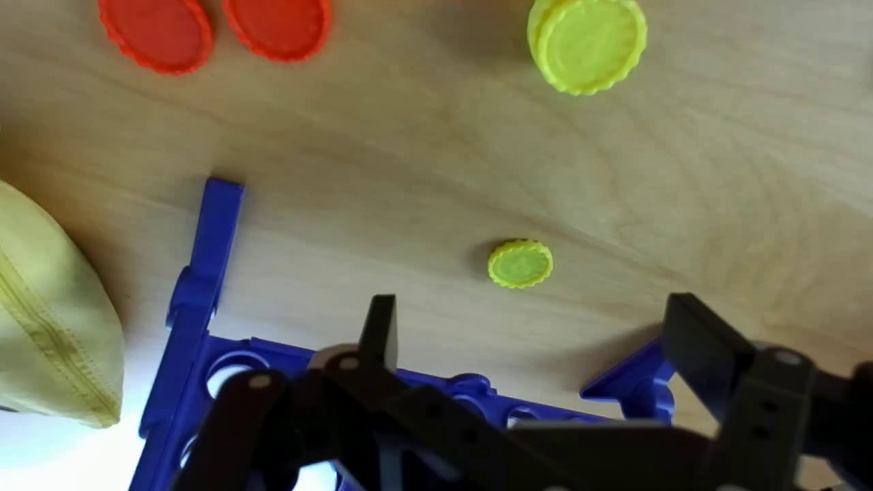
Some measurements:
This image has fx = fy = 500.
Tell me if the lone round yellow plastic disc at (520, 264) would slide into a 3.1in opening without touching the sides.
yes
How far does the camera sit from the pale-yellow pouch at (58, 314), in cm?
23.5cm
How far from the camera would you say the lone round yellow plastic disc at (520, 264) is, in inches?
9.7in
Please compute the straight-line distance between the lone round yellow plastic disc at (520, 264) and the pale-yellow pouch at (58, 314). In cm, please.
22.0cm
